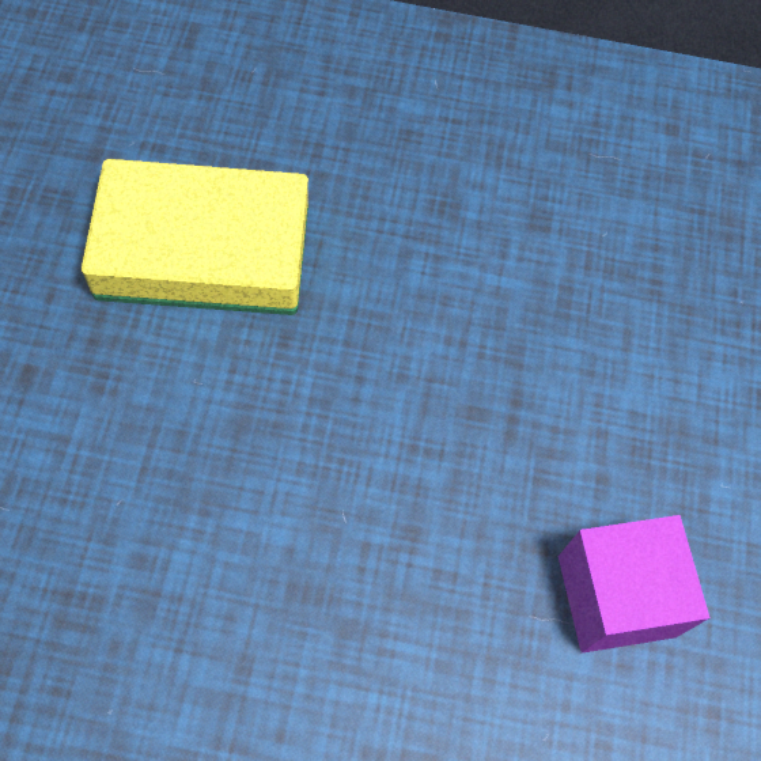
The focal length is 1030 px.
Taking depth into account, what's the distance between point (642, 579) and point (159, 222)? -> Approximately 27.7 centimeters.
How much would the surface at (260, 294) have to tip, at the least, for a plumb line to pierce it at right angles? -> Approximately 89°.
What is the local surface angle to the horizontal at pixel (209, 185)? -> Approximately 0°.
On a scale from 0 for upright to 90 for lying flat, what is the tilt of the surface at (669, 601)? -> Approximately 90°.
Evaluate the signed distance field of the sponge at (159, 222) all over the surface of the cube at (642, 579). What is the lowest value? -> Approximately 17.3 centimeters.
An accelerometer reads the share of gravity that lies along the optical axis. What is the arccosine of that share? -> Approximately 24°.
